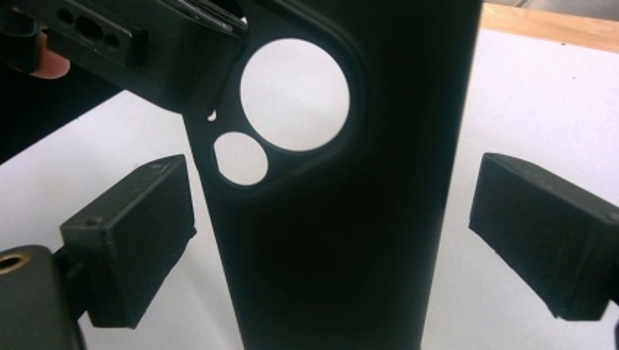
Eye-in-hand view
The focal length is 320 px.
The scene depth at the surface at (476, 290) is 187 mm.
The distance between the lens and the case located at (351, 235) is 99 mm.
The z-distance from the camera to the surface at (136, 153) is 334 mm.
Checking the surface at (56, 309) against the surface at (235, 82), the farther from the camera turns out to be the surface at (235, 82).
